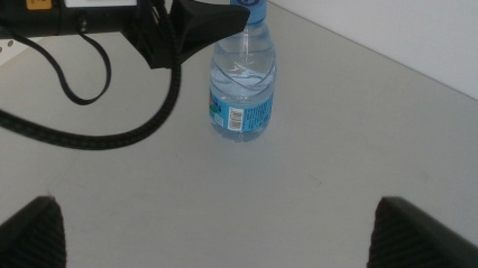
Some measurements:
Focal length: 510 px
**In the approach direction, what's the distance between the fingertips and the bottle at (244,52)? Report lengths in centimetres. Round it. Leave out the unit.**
33

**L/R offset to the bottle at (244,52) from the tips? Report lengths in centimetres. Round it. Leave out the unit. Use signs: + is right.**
+4

